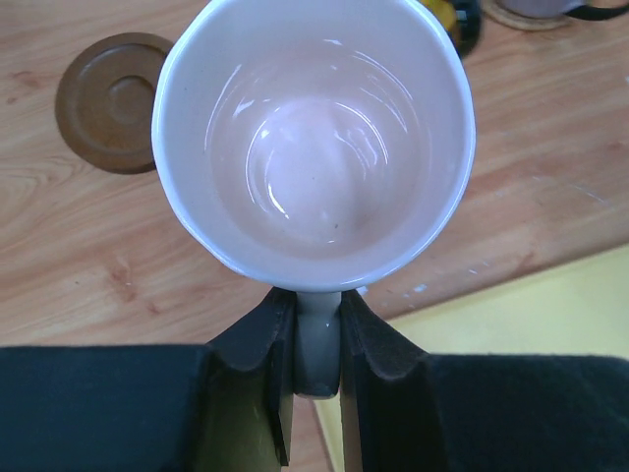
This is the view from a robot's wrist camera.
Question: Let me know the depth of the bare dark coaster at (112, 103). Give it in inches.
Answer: Relative to the camera, the bare dark coaster at (112, 103) sits at a depth of 11 inches.

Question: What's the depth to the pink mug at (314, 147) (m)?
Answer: The pink mug at (314, 147) lies at roughly 0.14 metres from the camera.

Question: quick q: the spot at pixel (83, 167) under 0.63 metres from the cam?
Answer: Yes.

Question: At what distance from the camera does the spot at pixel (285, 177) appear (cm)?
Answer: The camera sees the spot at pixel (285, 177) at a depth of 14 centimetres.

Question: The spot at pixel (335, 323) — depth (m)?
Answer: The camera sees the spot at pixel (335, 323) at a depth of 0.12 metres.

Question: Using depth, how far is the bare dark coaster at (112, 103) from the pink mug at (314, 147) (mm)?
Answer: The real-world distance between the bare dark coaster at (112, 103) and the pink mug at (314, 147) is approximately 225 millimetres.

